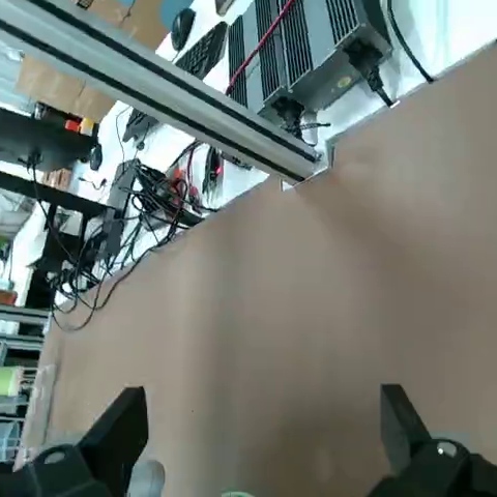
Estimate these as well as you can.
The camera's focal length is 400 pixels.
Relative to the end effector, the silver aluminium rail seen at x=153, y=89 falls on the left.
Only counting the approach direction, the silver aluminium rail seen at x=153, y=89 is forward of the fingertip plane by 0.202 metres.
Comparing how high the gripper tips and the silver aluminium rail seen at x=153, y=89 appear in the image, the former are lower.
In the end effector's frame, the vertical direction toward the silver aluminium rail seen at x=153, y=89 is up.
